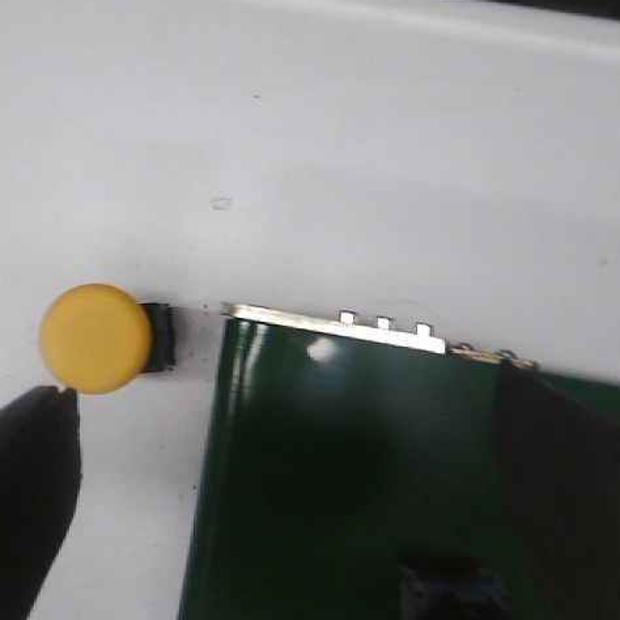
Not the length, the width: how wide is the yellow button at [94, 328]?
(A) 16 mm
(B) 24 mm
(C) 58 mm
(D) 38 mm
(D) 38 mm
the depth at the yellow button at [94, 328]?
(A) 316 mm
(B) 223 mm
(B) 223 mm
